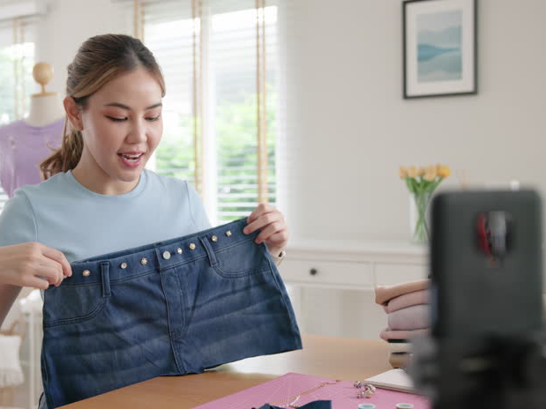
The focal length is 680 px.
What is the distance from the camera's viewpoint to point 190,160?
422 cm

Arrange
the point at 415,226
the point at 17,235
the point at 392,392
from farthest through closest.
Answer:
the point at 415,226
the point at 17,235
the point at 392,392

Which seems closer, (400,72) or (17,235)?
(17,235)

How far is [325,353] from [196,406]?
1.45 ft

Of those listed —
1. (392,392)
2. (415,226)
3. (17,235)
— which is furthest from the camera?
(415,226)

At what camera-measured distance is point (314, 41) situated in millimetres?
3805

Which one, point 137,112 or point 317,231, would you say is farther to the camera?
point 317,231

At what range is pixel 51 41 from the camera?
15.5 feet

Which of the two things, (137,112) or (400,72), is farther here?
(400,72)

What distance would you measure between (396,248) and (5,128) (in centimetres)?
213

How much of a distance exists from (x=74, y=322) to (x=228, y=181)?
2806mm

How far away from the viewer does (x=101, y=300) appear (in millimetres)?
1359

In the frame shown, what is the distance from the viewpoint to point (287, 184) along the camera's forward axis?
154 inches

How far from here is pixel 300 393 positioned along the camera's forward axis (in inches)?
48.3

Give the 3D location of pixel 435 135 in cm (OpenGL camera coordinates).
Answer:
(82, 35, -349)

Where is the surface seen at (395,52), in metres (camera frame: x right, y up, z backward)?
(0.64, 0.79, -3.59)

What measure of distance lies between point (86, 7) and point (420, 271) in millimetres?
2948

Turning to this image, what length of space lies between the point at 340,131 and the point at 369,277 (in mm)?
960

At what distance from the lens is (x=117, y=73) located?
4.99 ft

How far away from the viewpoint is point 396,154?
11.8 feet

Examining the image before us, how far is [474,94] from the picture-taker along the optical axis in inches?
133

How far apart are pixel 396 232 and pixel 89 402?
8.44 ft

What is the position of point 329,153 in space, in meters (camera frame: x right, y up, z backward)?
(0.31, 0.28, -3.79)
